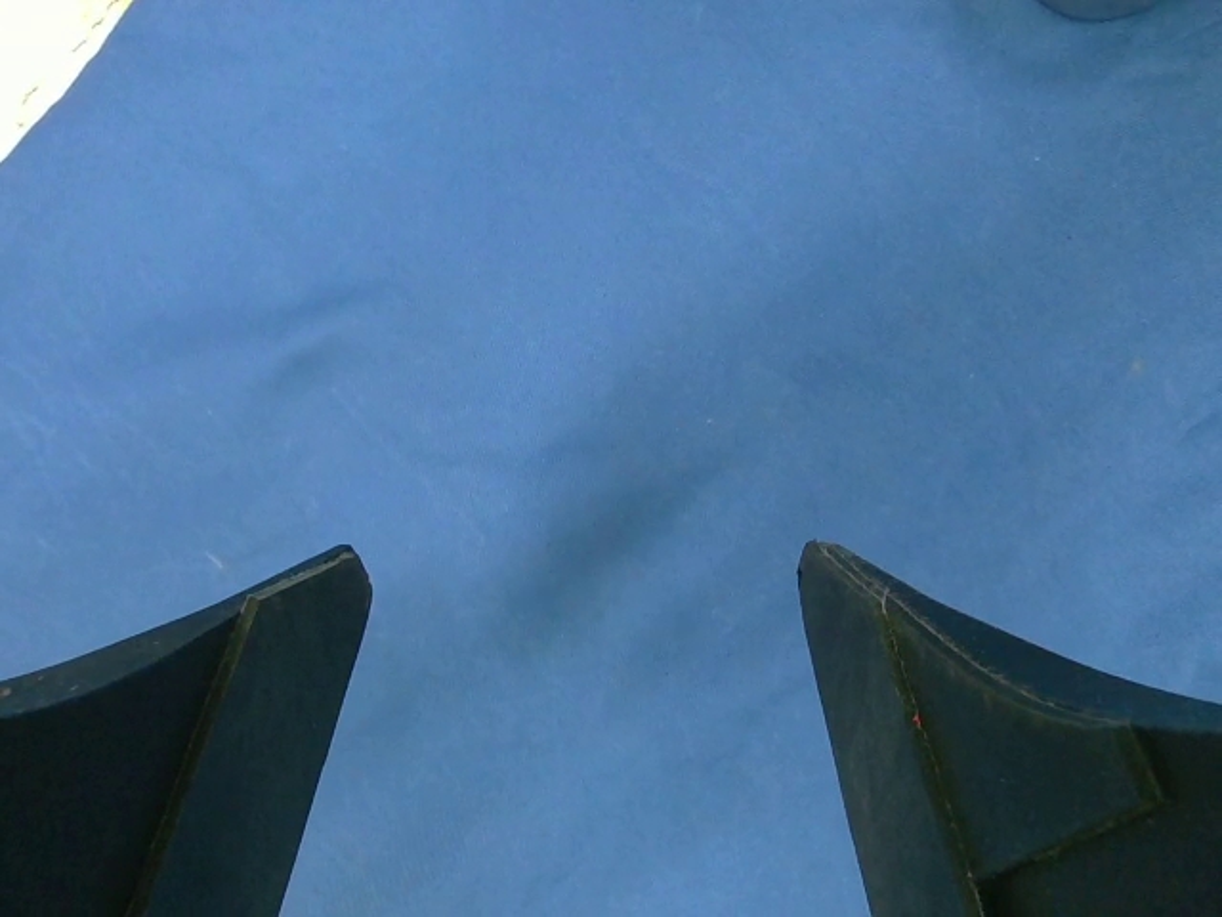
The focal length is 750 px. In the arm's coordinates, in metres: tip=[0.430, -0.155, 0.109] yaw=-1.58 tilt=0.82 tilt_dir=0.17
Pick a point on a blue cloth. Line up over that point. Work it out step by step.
Blue cloth: pixel (575, 306)
Where the gripper would land: (643, 509)
Error right in the image ~ -0.020 m
Error up in the image ~ 0.062 m
Image right, in the arm's axes = (cos(yaw), sin(yaw)) = (cos(-1.58), sin(-1.58)) = (-0.009, -1.000)
Image up, in the arm's axes = (-sin(yaw), cos(yaw)) = (1.000, -0.009)
Move = error right * image right + error up * image up = -0.020 * (-0.009, -1.000) + 0.062 * (1.000, -0.009) = (0.062, 0.019) m
Goal = tip + move = (0.430, -0.155) + (0.062, 0.019) = (0.492, -0.136) m
Length of the move = sqrt(0.062**2 + 0.019**2) = 0.065 m
Lined up before the move (within 0.02 m)? 0.065 >= 0.02, so no
